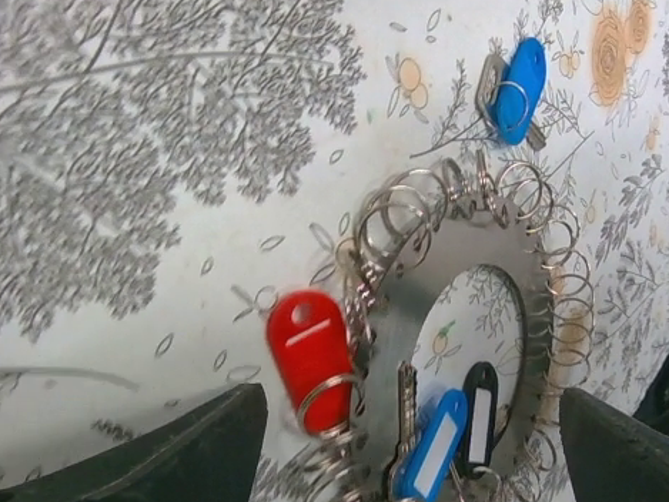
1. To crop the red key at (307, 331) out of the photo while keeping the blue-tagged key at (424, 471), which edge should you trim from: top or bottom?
Top
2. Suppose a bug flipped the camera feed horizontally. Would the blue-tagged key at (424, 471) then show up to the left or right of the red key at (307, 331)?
Left
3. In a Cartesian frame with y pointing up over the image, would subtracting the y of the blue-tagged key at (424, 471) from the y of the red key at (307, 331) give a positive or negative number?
Positive
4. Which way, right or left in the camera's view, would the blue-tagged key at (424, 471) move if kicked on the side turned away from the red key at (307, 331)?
Left
